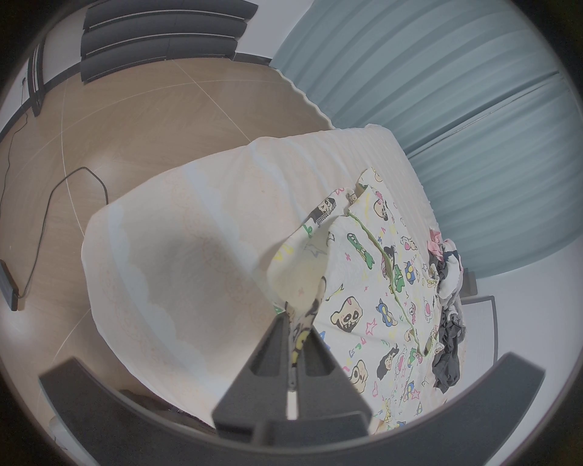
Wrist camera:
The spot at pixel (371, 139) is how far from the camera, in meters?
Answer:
0.489m
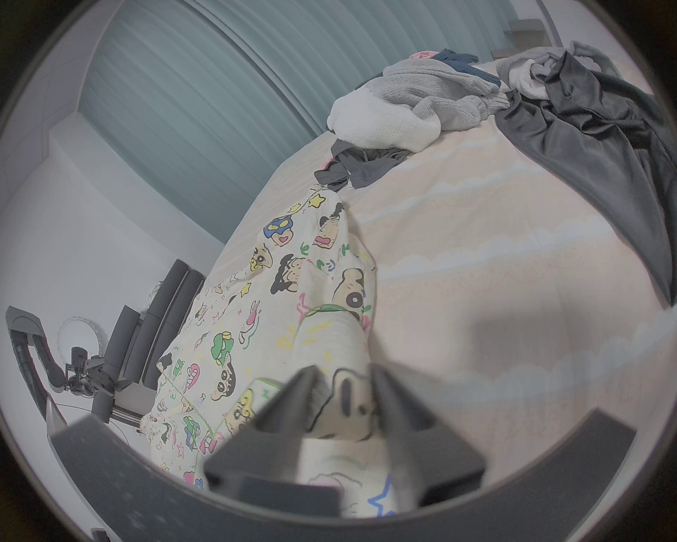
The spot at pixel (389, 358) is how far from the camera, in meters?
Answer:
0.096m
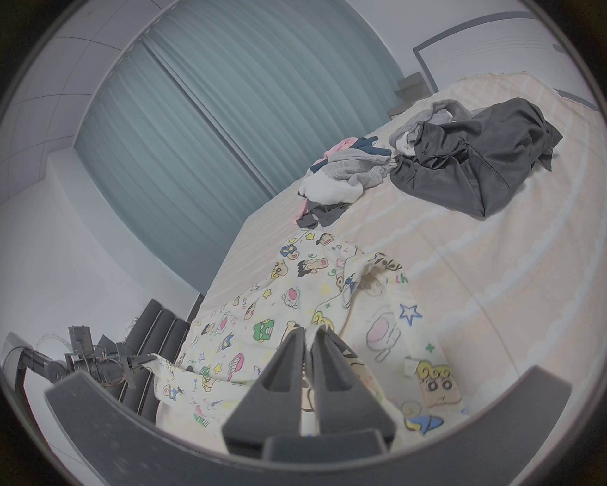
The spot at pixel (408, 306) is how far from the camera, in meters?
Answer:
0.151m
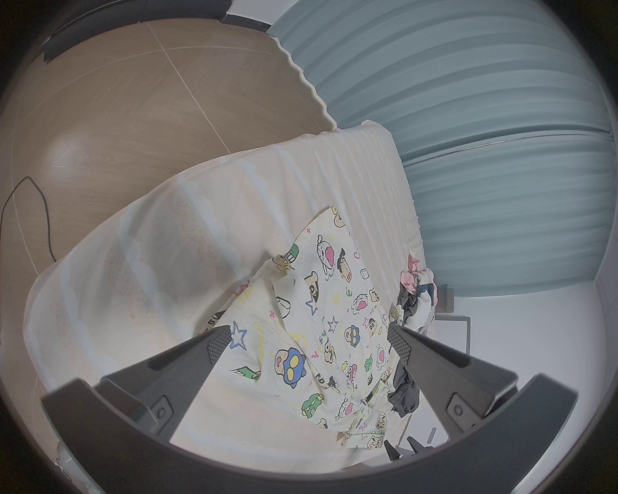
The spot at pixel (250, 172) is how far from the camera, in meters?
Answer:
0.194m
